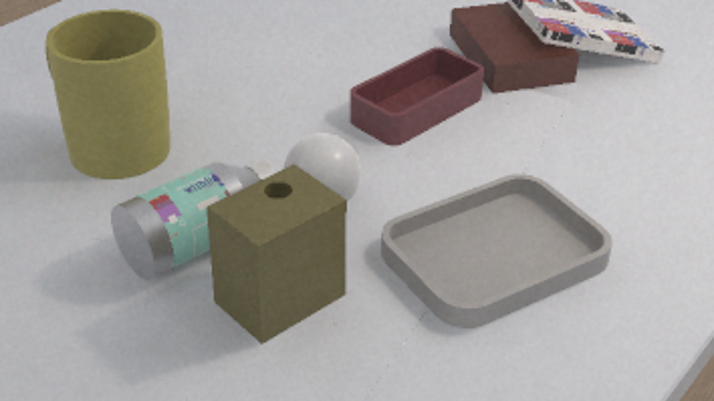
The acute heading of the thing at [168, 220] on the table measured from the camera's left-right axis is 41°.
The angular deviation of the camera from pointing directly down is 53°.
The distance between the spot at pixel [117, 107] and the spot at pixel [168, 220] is 4.8 inches.
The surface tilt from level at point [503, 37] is 0°.
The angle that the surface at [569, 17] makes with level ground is 18°.
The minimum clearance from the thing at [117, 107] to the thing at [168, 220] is 2.7 inches.
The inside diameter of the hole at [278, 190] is 0.7 inches.
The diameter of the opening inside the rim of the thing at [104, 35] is 3.0 inches.
